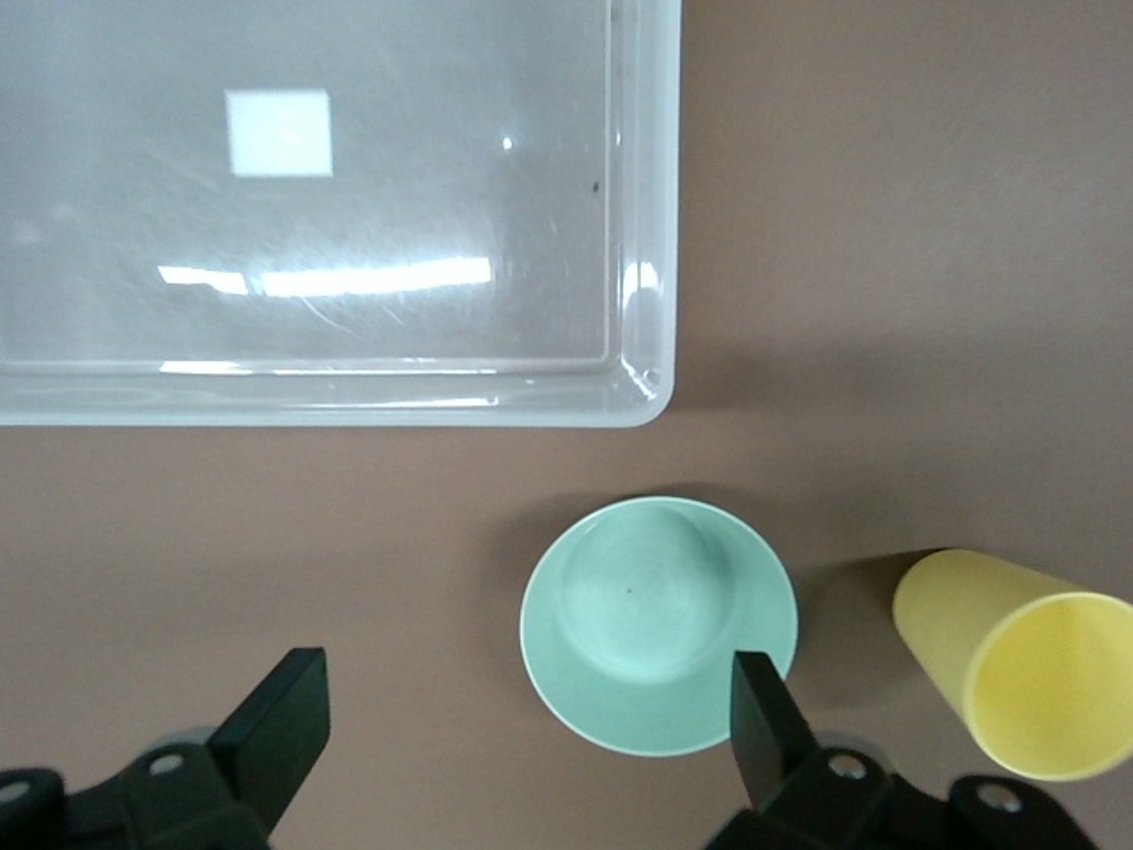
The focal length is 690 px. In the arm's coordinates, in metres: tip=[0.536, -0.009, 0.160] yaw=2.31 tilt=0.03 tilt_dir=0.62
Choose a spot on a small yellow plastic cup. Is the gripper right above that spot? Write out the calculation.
Small yellow plastic cup: at (1029, 654)
Where the gripper would land: (552, 520)
Gap right in the image ≈ 0.217 m
Gap up in the image ≈ -0.061 m
Image right, in the arm's axes = (cos(yaw), sin(yaw)) = (cos(2.31), sin(2.31)) = (-0.674, 0.739)
Image up, in the arm's axes = (-sin(yaw), cos(yaw)) = (-0.739, -0.674)
Move = gap right * image right + gap up * image up = 0.217 * (-0.674, 0.739) + (-0.061) * (-0.739, -0.674) = (-0.101, 0.201) m
New position = tip + move = (0.536, -0.009) + (-0.101, 0.201) = (0.435, 0.192) m
Length of the move = sqrt((-0.101)^2 + 0.201^2) = 0.225 m
Lined up (within 0.02 m)? 0.225 >= 0.02, so no
